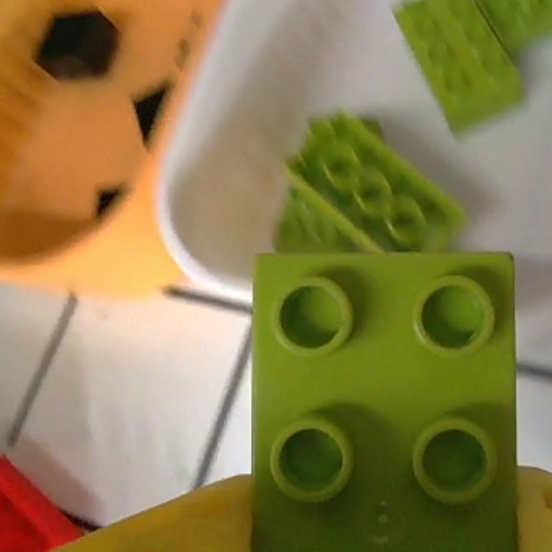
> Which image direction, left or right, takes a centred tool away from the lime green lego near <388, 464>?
Left
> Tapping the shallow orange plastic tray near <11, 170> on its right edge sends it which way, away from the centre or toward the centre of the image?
Away from the centre
